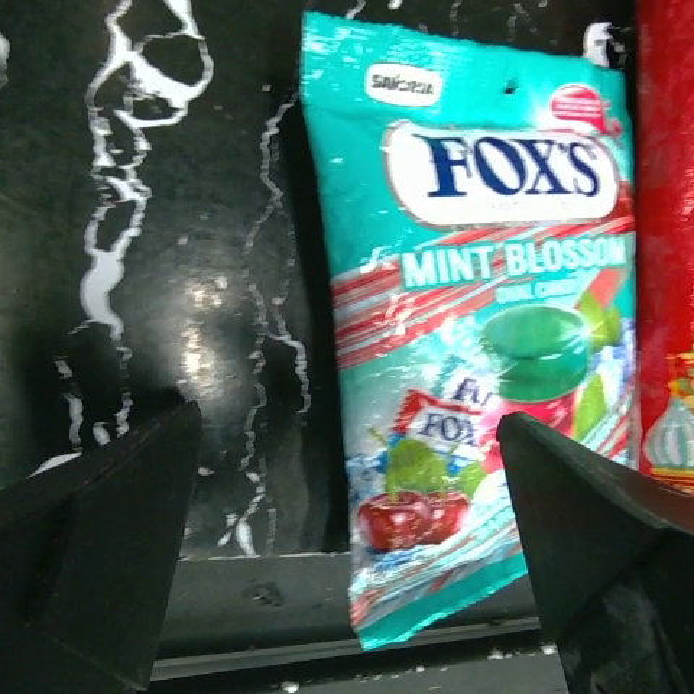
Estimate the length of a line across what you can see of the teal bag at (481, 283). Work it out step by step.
Actual span ≈ 17.2 cm
Opposite edges: (459, 41), (510, 579)
Apparent span = √((510 - 459)² + (579 - 41)²) = 540 px
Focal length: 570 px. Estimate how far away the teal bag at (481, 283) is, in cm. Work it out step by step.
Depth = focal length · actual span / apparent span = 570 · 17.2 / 540 = 18.2 cm
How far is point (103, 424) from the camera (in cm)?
15.0
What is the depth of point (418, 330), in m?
0.157
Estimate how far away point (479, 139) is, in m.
0.169
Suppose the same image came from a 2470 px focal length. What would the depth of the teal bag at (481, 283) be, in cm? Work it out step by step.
Depth = focal length · actual span / apparent span = 2470 · 17.2 / 540 = 78.7 cm
